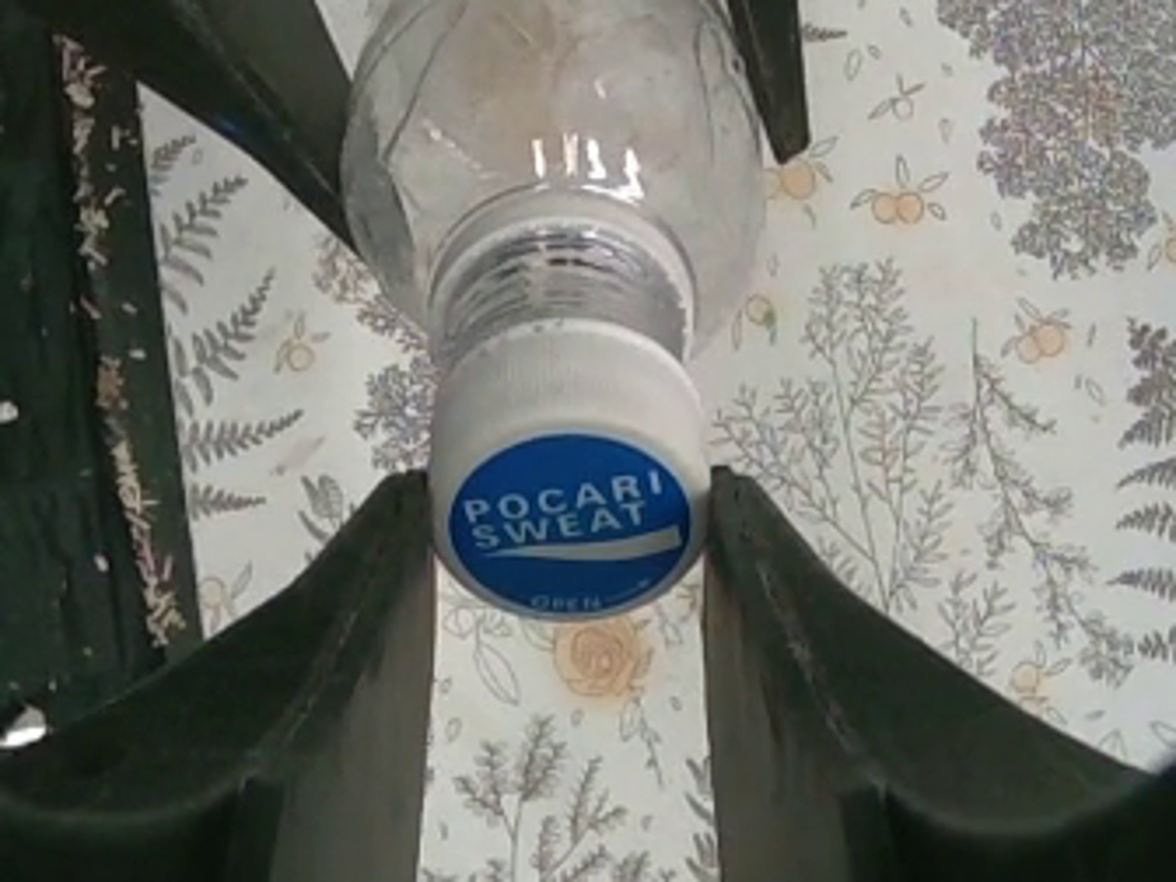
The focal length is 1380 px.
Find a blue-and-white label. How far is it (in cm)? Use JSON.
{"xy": [568, 526], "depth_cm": 13.8}
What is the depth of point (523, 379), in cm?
13.7
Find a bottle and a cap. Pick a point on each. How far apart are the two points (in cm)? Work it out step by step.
Bottle: at (554, 124), depth ~ 16.7 cm
Cap: at (568, 421), depth ~ 13.2 cm
Difference in the image plane ~ 3.4 cm
Depth difference = 16.7 - 13.2 = 3.5 cm
Distance = sqrt(difference in the image plane**2 + depth difference**2) = sqrt(3.4**2 + 3.5**2) = 4.9 cm
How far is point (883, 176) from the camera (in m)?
0.433
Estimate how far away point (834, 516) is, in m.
0.423
